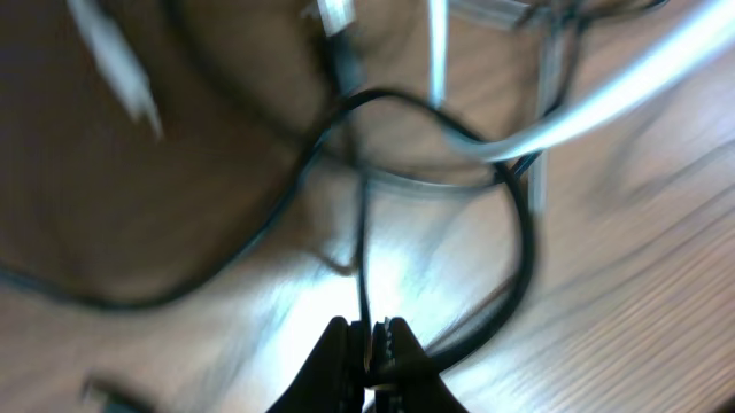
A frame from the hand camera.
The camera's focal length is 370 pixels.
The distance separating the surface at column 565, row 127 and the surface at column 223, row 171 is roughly 12.5 cm.
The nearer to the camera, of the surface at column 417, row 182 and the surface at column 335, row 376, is the surface at column 335, row 376.
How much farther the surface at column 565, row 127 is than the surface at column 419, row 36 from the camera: 2.1 cm.
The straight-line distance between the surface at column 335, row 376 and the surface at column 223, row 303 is 7.1 cm.
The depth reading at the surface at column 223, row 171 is 11.4 cm.
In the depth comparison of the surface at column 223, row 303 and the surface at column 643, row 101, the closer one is the surface at column 223, row 303.
